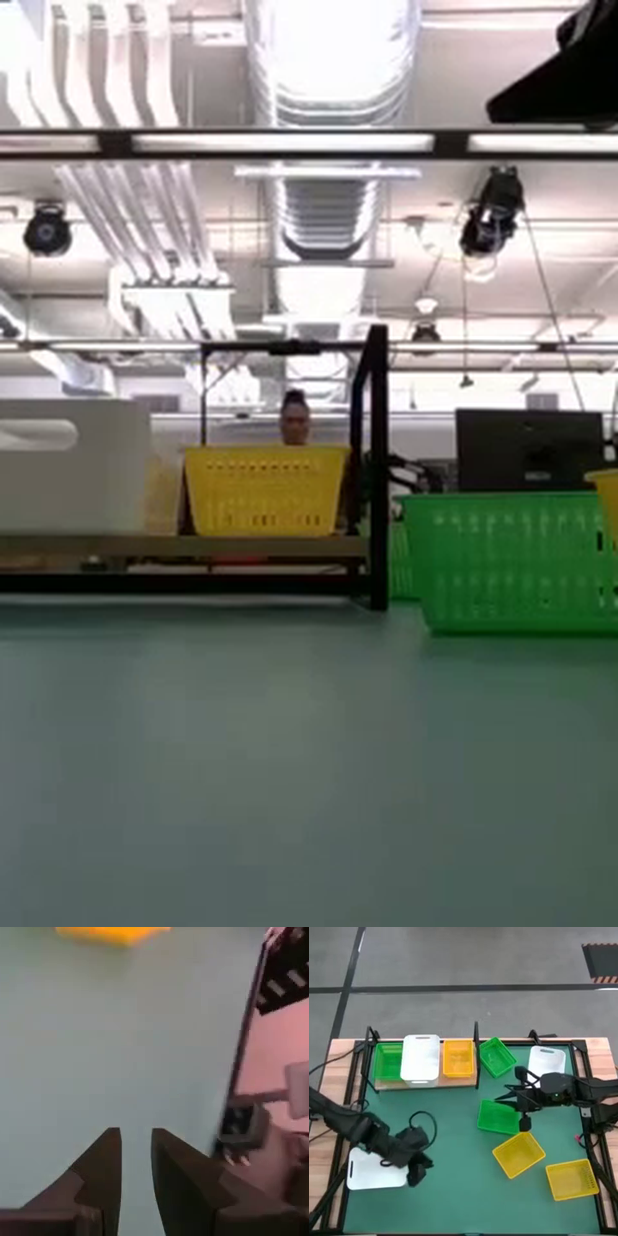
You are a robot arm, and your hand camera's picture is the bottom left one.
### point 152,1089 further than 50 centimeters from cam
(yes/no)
no

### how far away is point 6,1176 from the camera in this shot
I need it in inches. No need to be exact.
10 inches from the camera.

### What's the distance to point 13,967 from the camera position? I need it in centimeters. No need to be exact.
About 29 centimeters from the camera.

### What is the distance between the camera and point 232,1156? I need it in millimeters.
Point 232,1156 sits about 396 millimeters away.

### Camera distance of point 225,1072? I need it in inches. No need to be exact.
Roughly 17 inches.

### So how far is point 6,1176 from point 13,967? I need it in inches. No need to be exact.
Straight line: 7 inches.

